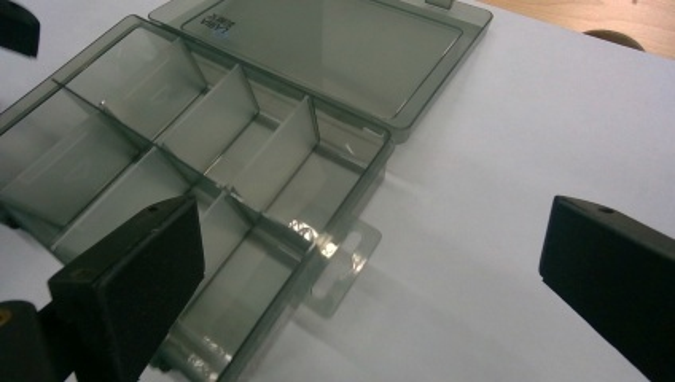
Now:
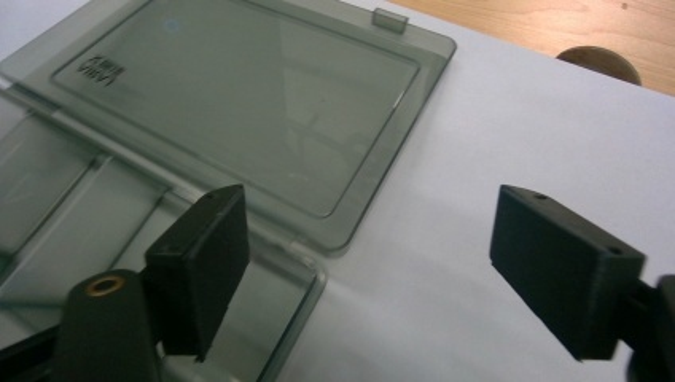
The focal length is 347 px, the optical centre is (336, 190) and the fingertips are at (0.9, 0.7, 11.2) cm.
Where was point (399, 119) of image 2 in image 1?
[445, 65]
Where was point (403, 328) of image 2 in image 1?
[445, 208]
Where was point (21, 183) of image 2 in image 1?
[162, 90]
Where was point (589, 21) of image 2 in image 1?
[604, 12]
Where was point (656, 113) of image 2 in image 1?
[658, 70]
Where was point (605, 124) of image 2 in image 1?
[614, 77]
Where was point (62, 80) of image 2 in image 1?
[189, 28]
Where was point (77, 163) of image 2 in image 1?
[196, 85]
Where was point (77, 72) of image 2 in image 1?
[200, 23]
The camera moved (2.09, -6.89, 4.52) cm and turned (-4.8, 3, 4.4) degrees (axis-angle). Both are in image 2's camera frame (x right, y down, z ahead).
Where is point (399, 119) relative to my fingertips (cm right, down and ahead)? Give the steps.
In image 1: (445, 65)
Lens distortion: small
Without the rotation = (445, 65) rotated by (4.8, -3, -4.4) degrees = (418, 26)
Disparity in y = 26 − 119 = -93 px
Pixels from centre = 26 − 190 = -164 px
Depth = (focal length × move down − pixels from centre × move ahead) / disparity = (347 × (-6.89) − (-164) × 4.52) / (-93) = (-2390.83 − (-741.28)) / (-93) = -1649.55 / (-93) = 17.7 cm
Right of the camera = (x − centre x) × depth / focal length = (399 − 336) × 17.7 / 347 = 3.2 cm
Down from the camera = (y − centre y) × depth / focal length = (119 − 190) × 17.7 / 347 = -3.6 cm
Offset = (right, down, depth) − fingertips = (3.2, -3.6, 17.7) − (0.9, 0.7, 11.2) = (2.3, -4.3, 6.5) cm
Is that point where the fingertips would close? no
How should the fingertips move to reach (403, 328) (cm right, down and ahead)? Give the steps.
In image 1: (445, 208)
Lens distortion: small
Without the rotation = (445, 208) rotated by (4.8, -3, -4.4) degrees = (425, 171)
Disparity in y = 171 − 328 = -157 px
Pixels from centre = 171 − 190 = -19 px
Depth = (focal length × move down − pixels from centre × move ahead) / disparity = (347 × (-6.89) − (-19) × 4.52) / (-157) = (-2390.83 − (-85.88)) / (-157) = -2304.95 / (-157) = 14.7 cm
Right of the camera = (x − centre x) × depth / focal length = (403 − 336) × 14.7 / 347 = 2.8 cm
Down from the camera = (y − centre y) × depth / focal length = (328 − 190) × 14.7 / 347 = 5.8 cm
Offset = (right, down, depth) − fingertips = (2.8, 5.8, 14.7) − (0.9, 0.7, 11.2) = (1.9, 5.1, 3.5) cm
Is that point where the fingertips would close? no
